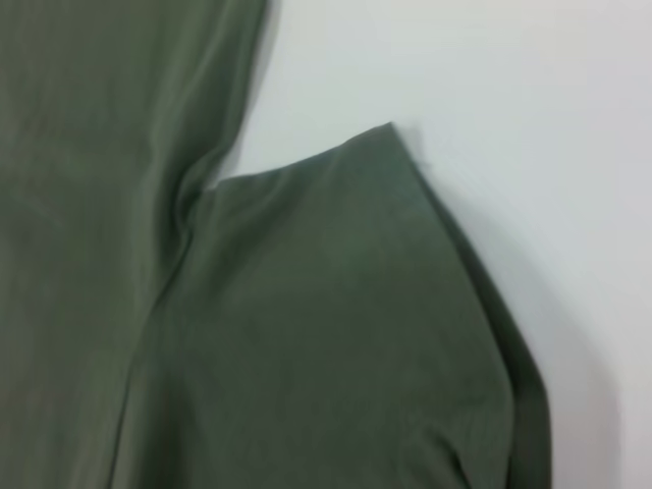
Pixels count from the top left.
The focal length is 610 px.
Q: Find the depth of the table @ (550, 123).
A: The estimated depth of the table @ (550, 123) from the camera is 24.3 cm.
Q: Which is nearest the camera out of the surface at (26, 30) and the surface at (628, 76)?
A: Of the surface at (26, 30) and the surface at (628, 76), the one in front from the camera's view is the surface at (628, 76).
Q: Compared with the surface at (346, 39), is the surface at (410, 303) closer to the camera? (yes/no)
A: Yes.
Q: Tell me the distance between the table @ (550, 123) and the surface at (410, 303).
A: Between the table @ (550, 123) and the surface at (410, 303), the distance is 8.9 cm.
